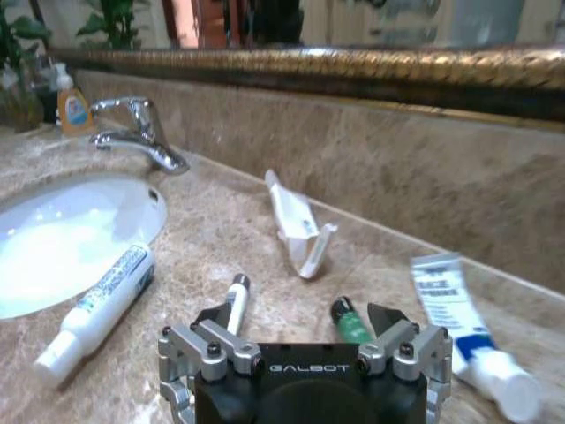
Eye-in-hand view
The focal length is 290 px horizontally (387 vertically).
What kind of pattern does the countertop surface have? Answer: The countertop has a mottled, stone-like pattern in beige and brown tones.
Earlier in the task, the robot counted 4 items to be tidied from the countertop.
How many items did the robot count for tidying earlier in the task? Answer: The robot counted 4 items for tidying.
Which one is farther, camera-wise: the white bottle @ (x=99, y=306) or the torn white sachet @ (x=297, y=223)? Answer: the torn white sachet
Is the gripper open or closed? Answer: It is open.
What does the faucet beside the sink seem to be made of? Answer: The faucet seems to be made of shiny, chrome-like metal.
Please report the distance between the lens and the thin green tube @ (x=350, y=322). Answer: roughly 26.7 cm
